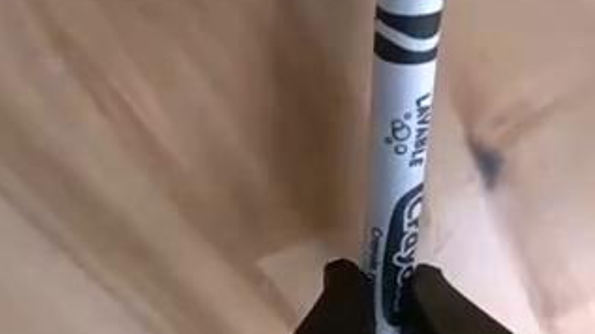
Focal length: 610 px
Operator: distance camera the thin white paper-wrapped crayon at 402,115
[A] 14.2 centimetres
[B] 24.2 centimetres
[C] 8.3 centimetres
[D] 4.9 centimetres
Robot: [C]
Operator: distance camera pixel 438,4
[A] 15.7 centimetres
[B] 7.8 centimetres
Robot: [B]
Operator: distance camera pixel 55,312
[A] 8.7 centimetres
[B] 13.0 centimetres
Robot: [B]
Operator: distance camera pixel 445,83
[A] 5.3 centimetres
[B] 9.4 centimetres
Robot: [B]
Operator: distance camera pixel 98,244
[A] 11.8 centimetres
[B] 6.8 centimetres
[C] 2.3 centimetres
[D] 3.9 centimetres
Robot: [A]
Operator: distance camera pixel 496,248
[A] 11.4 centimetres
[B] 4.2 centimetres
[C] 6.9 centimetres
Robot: [A]
